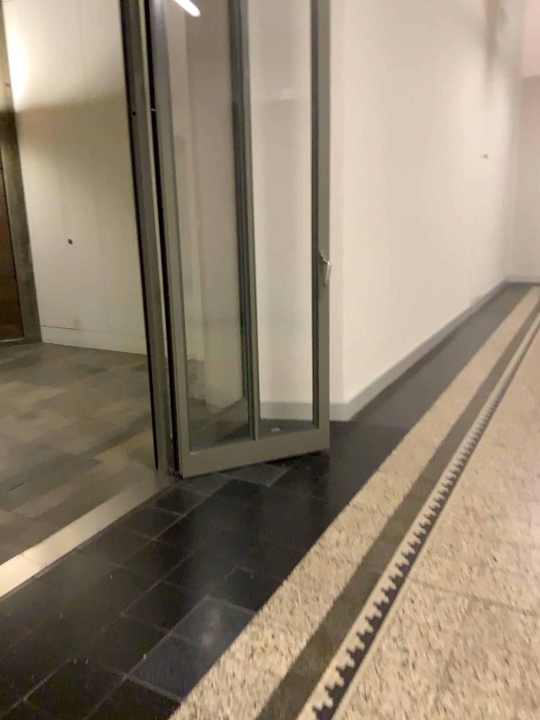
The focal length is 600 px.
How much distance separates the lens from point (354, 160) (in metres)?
3.64

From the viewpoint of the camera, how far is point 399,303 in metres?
4.59

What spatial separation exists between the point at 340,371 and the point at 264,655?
87.2 inches

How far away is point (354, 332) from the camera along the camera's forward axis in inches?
155

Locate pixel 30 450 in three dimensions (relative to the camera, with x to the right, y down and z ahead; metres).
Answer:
(-1.33, 0.55, 3.34)

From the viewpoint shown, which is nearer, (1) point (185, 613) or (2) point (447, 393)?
(1) point (185, 613)

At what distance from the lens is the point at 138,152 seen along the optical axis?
8.69 ft

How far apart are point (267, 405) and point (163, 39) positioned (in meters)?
2.08

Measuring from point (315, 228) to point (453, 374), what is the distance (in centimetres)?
213

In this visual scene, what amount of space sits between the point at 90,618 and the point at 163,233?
1.62m

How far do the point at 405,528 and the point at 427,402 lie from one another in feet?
5.44

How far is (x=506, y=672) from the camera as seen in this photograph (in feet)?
5.54

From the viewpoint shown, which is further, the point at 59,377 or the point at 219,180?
the point at 59,377

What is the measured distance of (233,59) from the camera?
266cm

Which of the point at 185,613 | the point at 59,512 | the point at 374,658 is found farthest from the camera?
the point at 59,512

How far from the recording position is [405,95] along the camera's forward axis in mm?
4336

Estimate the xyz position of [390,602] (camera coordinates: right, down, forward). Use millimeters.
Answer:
(408, 834, 1997)

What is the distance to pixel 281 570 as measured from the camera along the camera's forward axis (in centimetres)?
218

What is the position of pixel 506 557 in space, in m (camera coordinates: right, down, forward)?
(0.88, 0.76, 2.23)

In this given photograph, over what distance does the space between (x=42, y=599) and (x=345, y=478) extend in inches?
57.0

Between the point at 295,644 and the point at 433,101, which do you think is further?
the point at 433,101

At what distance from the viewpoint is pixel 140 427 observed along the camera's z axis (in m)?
3.66

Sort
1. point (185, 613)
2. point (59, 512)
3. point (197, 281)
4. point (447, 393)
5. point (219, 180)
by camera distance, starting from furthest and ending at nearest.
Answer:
point (447, 393)
point (197, 281)
point (219, 180)
point (59, 512)
point (185, 613)
